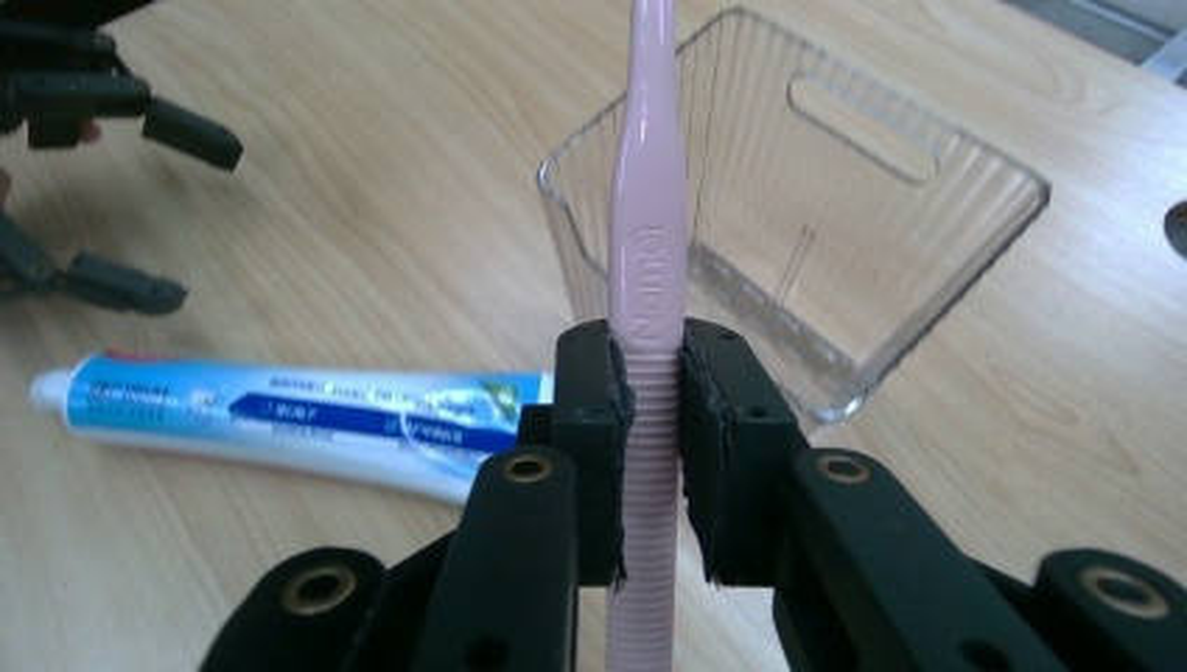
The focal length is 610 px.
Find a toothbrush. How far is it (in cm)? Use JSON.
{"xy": [653, 211], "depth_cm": 9.5}
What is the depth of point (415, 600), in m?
0.064
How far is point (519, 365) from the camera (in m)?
0.268
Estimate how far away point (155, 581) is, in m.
0.233
